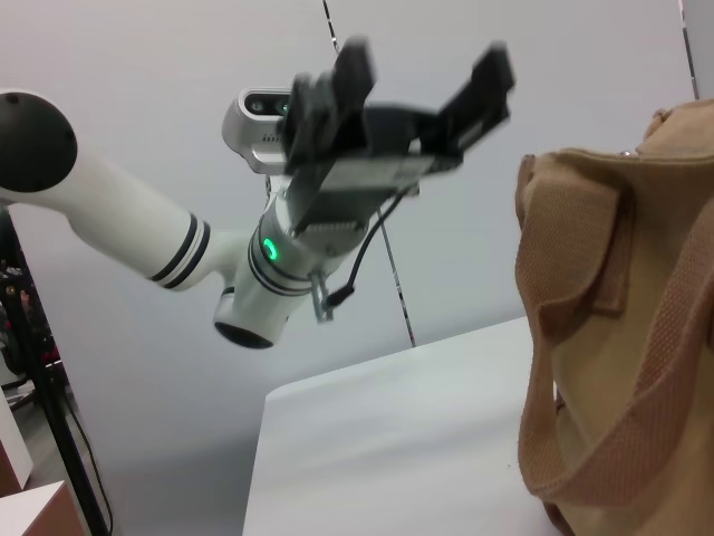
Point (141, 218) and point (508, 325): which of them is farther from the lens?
Point (508, 325).

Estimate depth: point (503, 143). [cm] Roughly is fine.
Approx. 81 centimeters.

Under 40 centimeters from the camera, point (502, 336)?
No.

